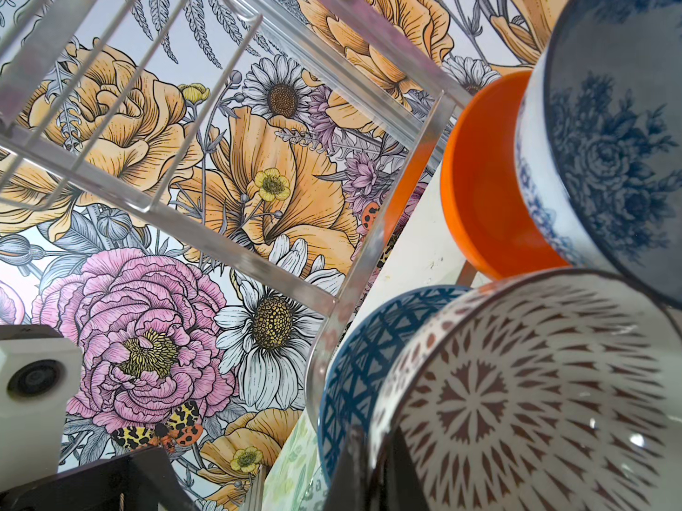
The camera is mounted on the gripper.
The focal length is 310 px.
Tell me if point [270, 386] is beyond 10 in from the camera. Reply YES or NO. YES
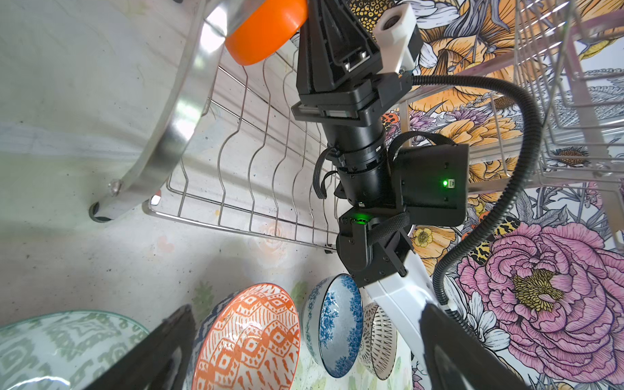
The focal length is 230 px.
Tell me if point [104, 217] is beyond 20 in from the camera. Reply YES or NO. NO
